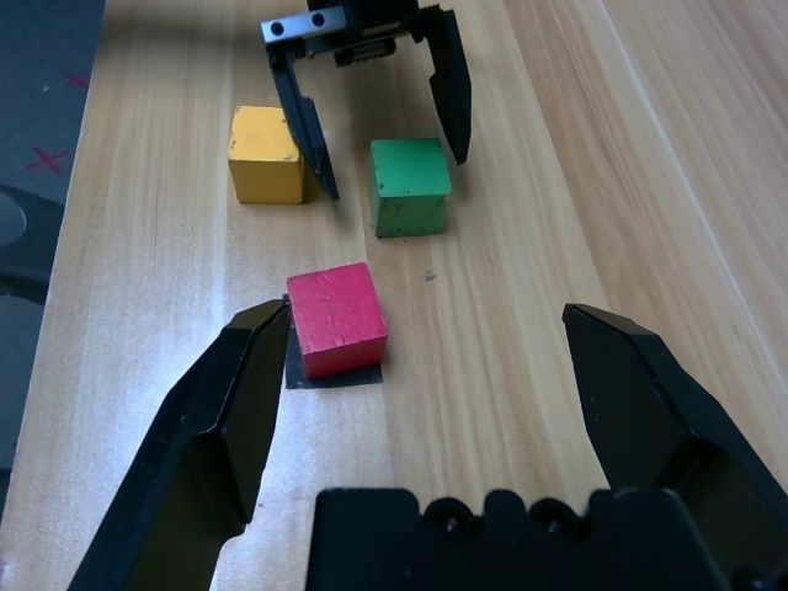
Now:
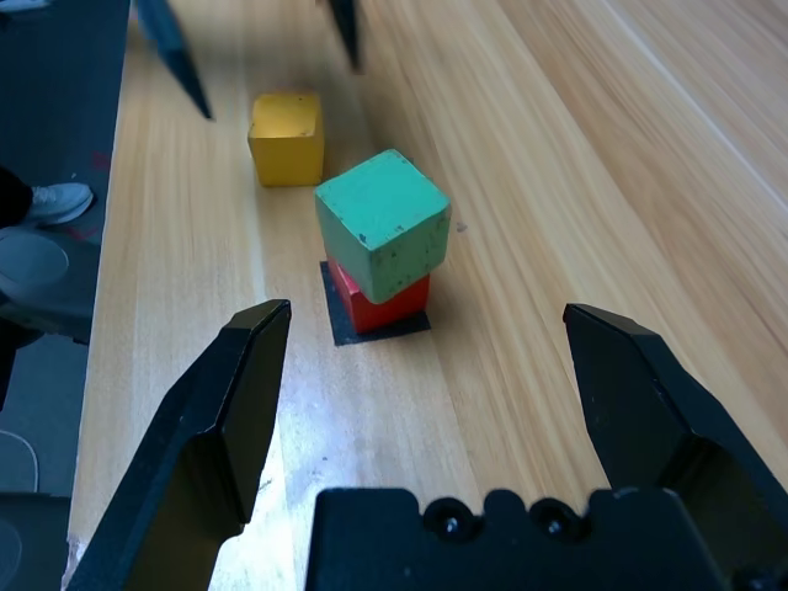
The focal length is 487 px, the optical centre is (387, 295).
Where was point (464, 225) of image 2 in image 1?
[434, 274]
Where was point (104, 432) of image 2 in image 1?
[42, 453]
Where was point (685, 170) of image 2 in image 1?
[657, 244]
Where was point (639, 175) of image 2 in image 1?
[613, 242]
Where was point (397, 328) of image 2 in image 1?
[349, 376]
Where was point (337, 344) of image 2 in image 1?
[289, 386]
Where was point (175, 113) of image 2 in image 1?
[152, 97]
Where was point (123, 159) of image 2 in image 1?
[91, 143]
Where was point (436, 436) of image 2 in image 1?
hidden
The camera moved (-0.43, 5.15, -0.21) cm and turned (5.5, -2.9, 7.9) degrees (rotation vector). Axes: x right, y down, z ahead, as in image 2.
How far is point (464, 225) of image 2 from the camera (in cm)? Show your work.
Same point in image 1: (434, 274)
Lens distortion: small
Corrected for the turn = (434, 274) rotated by (-5.5, 2.9, -7.9) degrees = (459, 313)
Parallax in y = 313 − 225 = 88 px
Pixels from centre = 313 − 295 = 18 px
Depth = (focal length × move down − pixels from centre × move ahead) ÷ parallax = (487 × 5.15 − 18 × (-0.21)) ÷ 88 = (2508.05 − (-3.78)) ÷ 88 = 2511.83 ÷ 88 = 28.5 cm
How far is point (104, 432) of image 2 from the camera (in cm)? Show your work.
Same point in image 1: (42, 453)
Lens distortion: small
Corrected for the turn = (42, 453) rotated by (-5.5, 2.9, -7.9) degrees = (93, 546)
Parallax in y = 546 − 432 = 114 px
Pixels from centre = 546 − 295 = 251 px
Depth = (focal length × move down − pixels from centre × move ahead) ÷ parallax = (487 × 5.15 − 251 × (-0.21)) ÷ 114 = (2508.05 − (-52.71)) ÷ 114 = 2560.76 ÷ 114 = 22.5 cm
